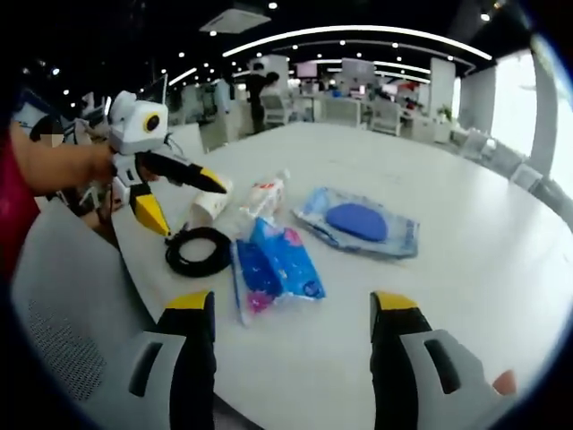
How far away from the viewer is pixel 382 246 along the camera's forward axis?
0.838 feet

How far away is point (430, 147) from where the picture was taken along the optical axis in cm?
77.4

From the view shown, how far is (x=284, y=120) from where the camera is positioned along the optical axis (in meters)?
2.805

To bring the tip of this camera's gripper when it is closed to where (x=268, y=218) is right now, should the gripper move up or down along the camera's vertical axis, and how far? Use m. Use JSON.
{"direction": "up", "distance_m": 0.044}

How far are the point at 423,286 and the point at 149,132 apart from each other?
16.35 inches

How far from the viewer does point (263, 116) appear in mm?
3191

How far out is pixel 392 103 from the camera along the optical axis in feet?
7.449

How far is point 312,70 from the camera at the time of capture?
273.7cm

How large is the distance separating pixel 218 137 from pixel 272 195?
15.093 ft

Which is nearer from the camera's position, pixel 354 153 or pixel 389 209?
pixel 389 209

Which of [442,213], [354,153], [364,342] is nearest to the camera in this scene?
[364,342]

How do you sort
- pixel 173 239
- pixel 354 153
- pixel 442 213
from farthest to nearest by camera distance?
1. pixel 354 153
2. pixel 442 213
3. pixel 173 239

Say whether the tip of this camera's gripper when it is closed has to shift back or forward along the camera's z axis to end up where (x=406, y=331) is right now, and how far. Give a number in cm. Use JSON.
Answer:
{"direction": "back", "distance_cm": 6.6}

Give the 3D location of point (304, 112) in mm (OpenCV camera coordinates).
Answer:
(272, -1884, 3275)

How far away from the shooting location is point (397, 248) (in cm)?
24.5

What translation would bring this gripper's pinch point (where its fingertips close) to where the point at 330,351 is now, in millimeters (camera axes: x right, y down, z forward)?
(30, 89, 26)

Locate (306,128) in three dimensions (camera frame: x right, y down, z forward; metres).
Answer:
(0.091, -0.472, 1.010)

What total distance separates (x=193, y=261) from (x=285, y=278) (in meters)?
0.157

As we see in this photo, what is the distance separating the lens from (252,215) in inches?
11.49

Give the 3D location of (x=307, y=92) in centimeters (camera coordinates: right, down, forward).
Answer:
(32.5, -227.4, 313.4)

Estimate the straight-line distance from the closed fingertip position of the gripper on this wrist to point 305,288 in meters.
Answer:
0.092

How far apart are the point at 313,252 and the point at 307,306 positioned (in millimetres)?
89

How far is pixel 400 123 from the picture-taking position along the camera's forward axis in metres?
2.448

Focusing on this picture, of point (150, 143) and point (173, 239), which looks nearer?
point (150, 143)

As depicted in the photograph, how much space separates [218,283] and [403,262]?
0.266 m

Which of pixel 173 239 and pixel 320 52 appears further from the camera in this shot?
pixel 320 52

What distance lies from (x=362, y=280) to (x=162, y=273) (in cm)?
29.5
